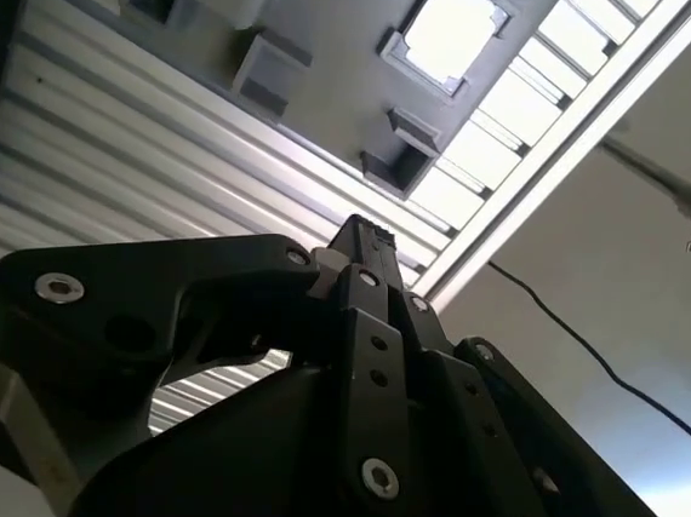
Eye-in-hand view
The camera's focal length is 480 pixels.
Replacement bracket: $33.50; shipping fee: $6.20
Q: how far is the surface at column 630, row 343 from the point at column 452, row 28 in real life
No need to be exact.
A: Approximately 159 cm.
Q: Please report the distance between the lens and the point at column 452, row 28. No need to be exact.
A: Approximately 28 cm.
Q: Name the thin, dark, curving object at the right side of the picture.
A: A black cable
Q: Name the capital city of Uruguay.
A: Montevideo
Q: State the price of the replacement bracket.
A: $33.50
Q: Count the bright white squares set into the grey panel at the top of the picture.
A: One
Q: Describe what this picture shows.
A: A black gripper with metal screws reaches toward a grey panel with recesses and a bright square, bordered by ribbed and slatted surfaces, with a pale surface and a cable on the right.
